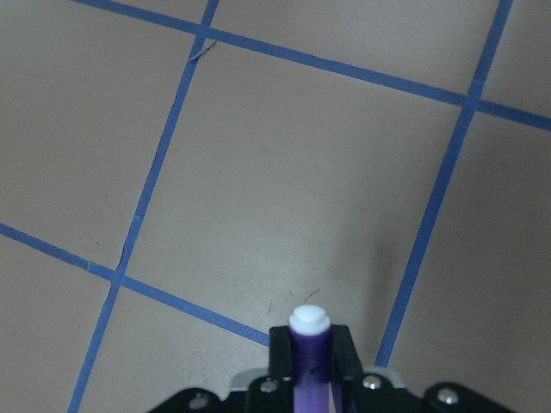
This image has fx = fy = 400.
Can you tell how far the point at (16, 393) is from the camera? approx. 38.1 cm
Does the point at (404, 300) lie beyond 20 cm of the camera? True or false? true
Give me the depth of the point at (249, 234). approx. 34.8 cm
